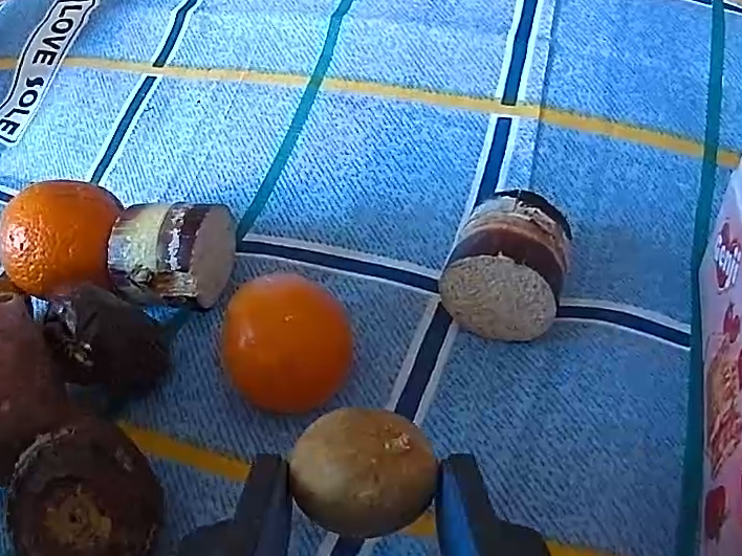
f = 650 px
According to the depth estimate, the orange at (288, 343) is 16 cm from the camera.
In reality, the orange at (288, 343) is 3 cm wide.
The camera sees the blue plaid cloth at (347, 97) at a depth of 25 cm.
